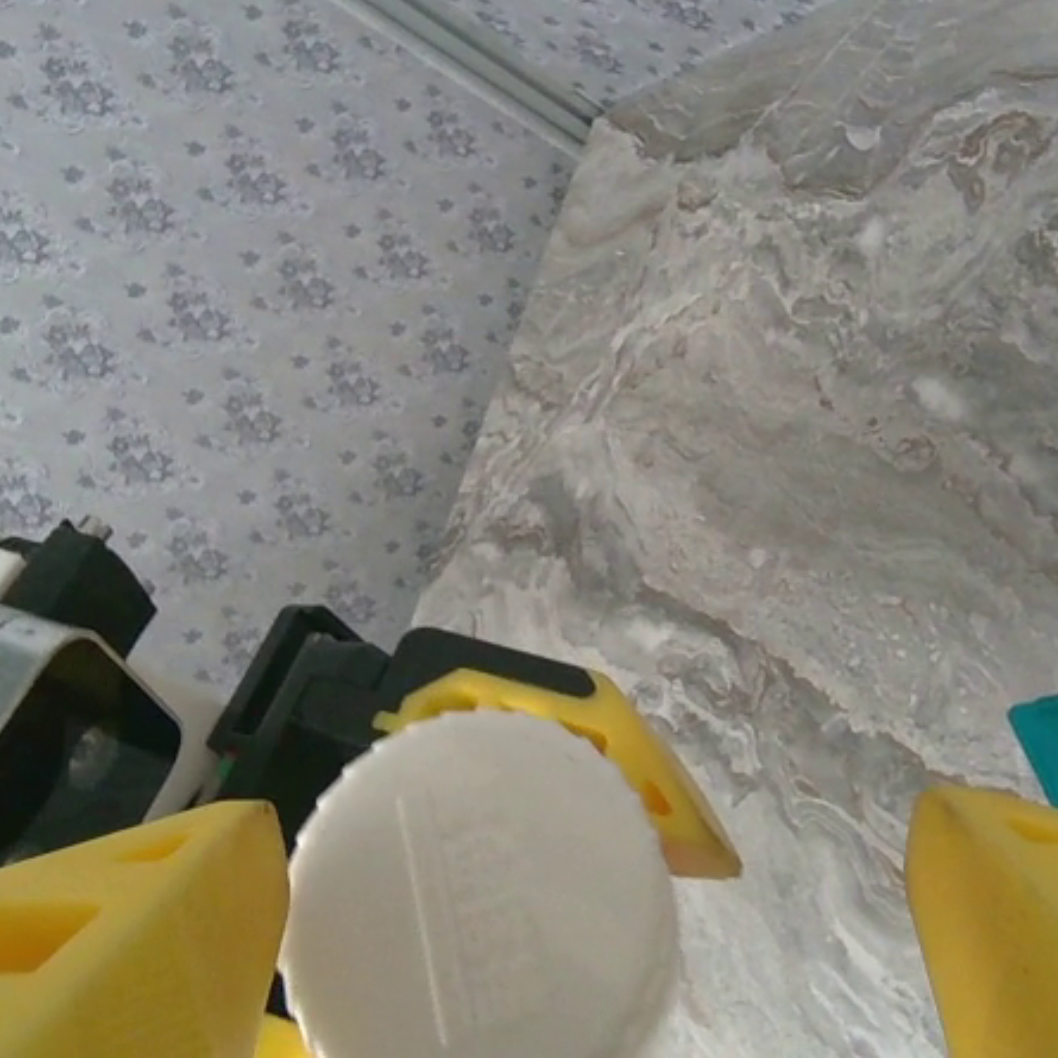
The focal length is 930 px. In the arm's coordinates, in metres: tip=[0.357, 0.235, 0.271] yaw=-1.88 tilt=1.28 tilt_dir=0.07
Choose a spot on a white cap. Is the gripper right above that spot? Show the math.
White cap: pixel (483, 914)
Where the gripper would land: (641, 850)
Gap right in the image ~ -0.013 m
Gap up in the image ~ -0.005 m
Image right, in the arm's axes = (cos(yaw), sin(yaw)) = (cos(-1.88), sin(-1.88)) = (-0.304, -0.953)
Image up, in the arm's axes = (-sin(yaw), cos(yaw)) = (0.953, -0.304)
Move = gap right * image right + gap up * image up = -0.013 * (-0.304, -0.953) + (-0.005) * (0.953, -0.304) = (-0.001, 0.014) m
Target = tip + move = (0.357, 0.235) + (-0.001, 0.014) = (0.356, 0.249) m
Distance to move = sqrt((-0.001)**2 + 0.014**2) = 0.014 m
Lined up (within 0.02 m)? 0.014 < 0.02, so yes
